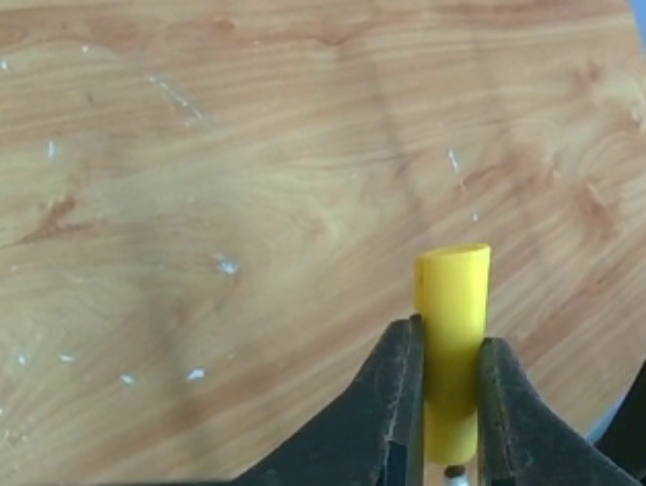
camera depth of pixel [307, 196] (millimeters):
349
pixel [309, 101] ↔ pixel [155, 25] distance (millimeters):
75
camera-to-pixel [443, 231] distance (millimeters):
405
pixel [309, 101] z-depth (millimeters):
361
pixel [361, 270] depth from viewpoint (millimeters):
362
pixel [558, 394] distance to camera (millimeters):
446
